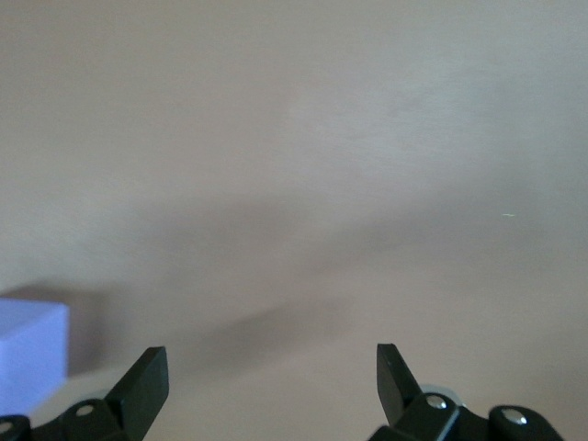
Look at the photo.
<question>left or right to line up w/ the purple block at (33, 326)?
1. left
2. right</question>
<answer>1.</answer>
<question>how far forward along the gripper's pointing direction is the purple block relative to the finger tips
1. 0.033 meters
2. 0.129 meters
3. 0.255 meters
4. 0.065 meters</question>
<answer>4.</answer>
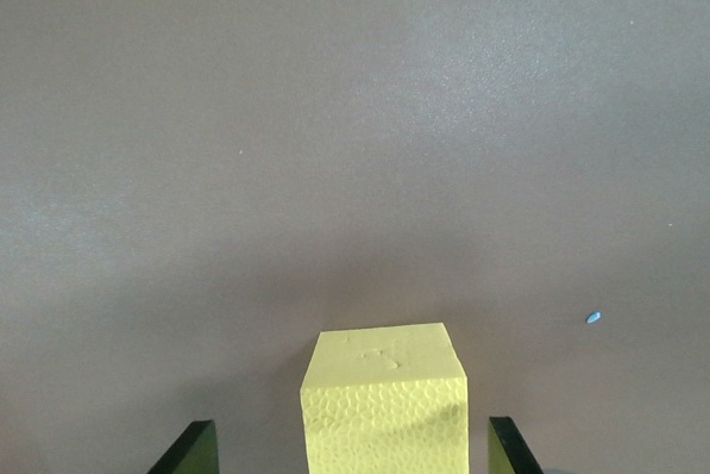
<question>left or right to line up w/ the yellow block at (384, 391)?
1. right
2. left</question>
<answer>1.</answer>
